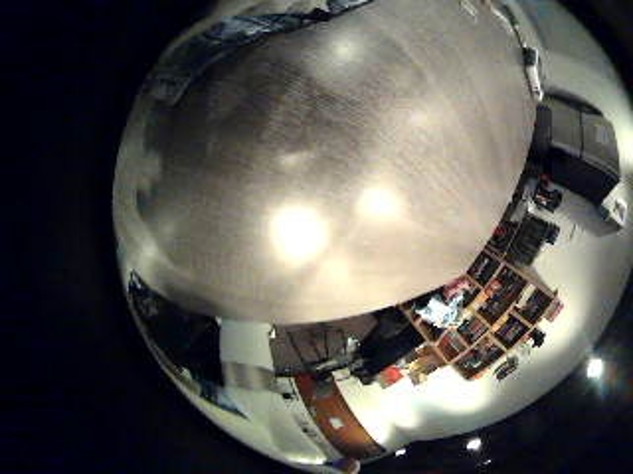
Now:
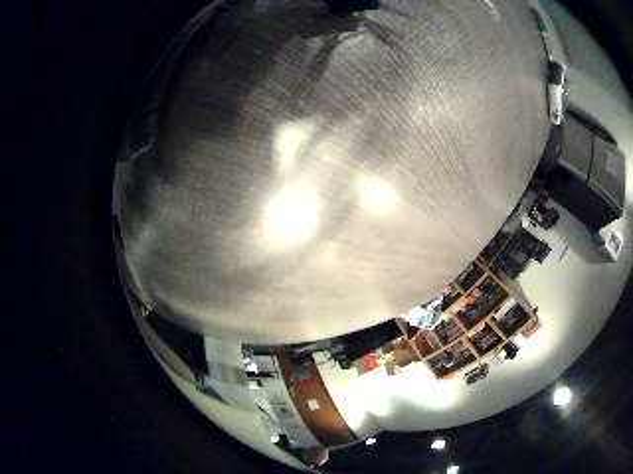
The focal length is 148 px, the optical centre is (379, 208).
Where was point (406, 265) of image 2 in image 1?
[457, 191]
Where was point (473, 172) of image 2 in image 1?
[487, 117]
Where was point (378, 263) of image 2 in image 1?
[443, 176]
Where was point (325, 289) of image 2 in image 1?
[407, 195]
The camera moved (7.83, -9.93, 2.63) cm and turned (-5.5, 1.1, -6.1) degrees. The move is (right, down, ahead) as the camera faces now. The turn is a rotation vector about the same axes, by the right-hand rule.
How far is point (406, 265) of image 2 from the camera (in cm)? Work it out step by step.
Same point in image 1: (457, 191)
Lens distortion: small
Without the rotation = (457, 191) rotated by (5.5, -1.1, 6.1) degrees = (457, 185)
Shift in y = 185 − 265 = -80 px
Pixels from centre = 185 − 208 = -23 px
Depth = (focal length × move down − pixels from centre × move ahead) / shift = (148 × (-9.93) − (-23) × 2.63) / (-80) = (-1469.64 − (-60.49)) / (-80) = -1409.15 / (-80) = 17.6 cm
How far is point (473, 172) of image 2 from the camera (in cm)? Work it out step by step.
Same point in image 1: (487, 117)
Lens distortion: too large to triangulate
Depth by eye ≈ 13.3 cm
